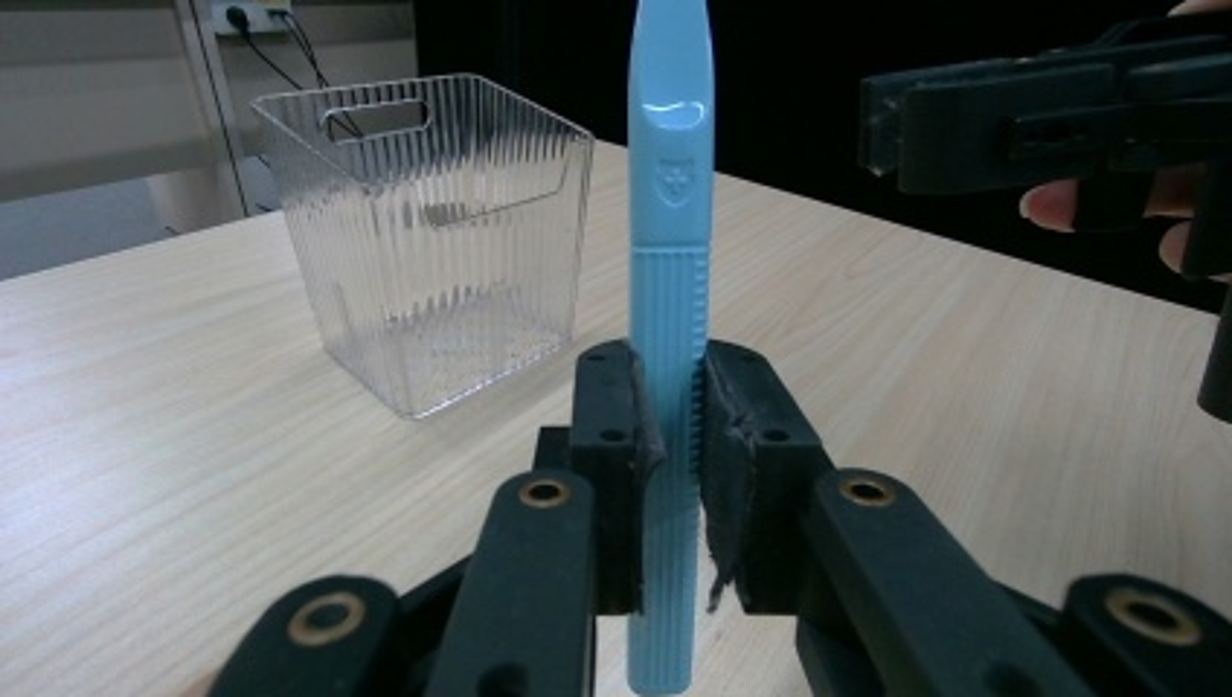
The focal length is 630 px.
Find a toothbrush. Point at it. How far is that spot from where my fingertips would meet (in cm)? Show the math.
Where the fingertips would meet: at (670, 390), depth ≈ 11.4 cm
Toothbrush: at (669, 219), depth ≈ 8.7 cm
Ahead = object depth - fingertip depth = 8.7 - 11.4 = -2.7 cm
Right of the fingertips ≈ -0.2 cm
Down from the fingertips ≈ -2.5 cm
Straight-line distance = sqrt(ahead^2 + right^2 + down^2) = sqrt((-2.7)^2 + (-0.2)^2 + (-2.5)^2) = 3.7 cm
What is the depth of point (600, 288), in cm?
38.1
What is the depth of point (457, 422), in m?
0.270
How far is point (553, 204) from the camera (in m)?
0.269
